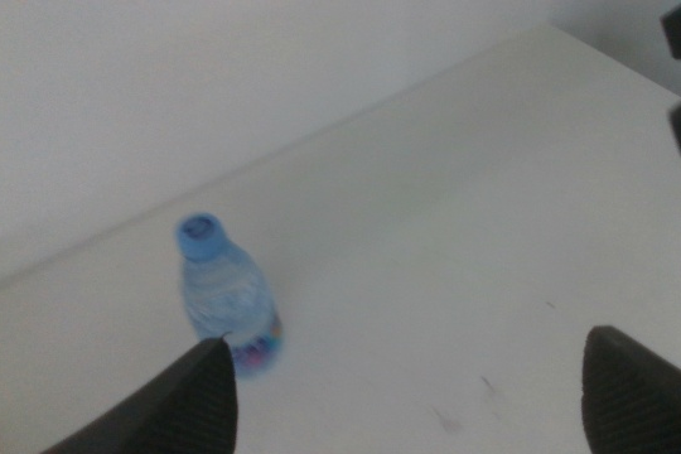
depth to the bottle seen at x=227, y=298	42.2 cm
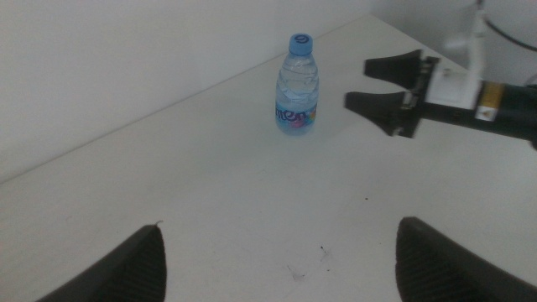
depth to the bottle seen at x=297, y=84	54.2 cm
